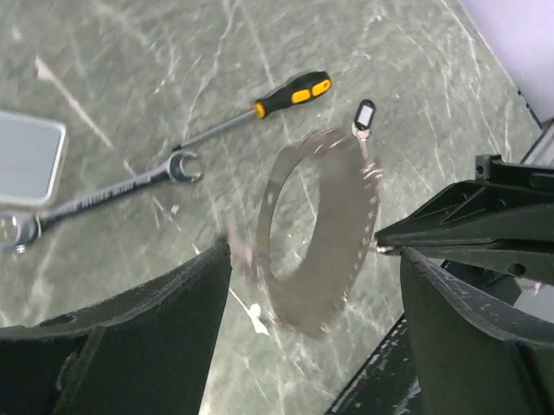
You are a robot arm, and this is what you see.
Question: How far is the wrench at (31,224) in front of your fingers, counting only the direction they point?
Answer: 9.6 cm

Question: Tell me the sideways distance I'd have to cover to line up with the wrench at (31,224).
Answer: Left by 23.5 cm

